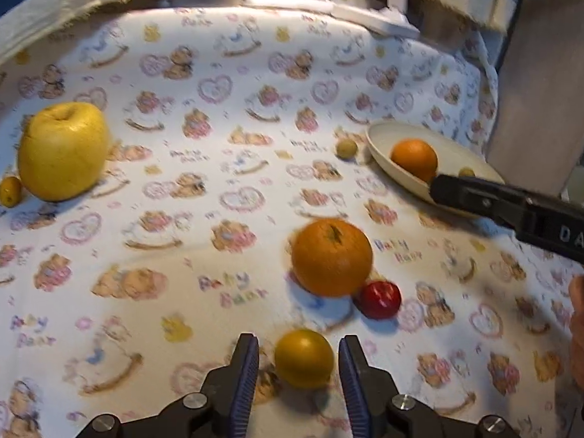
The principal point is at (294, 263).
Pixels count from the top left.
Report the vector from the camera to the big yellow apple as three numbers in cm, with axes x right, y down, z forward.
-17.4, -8.5, 17.4

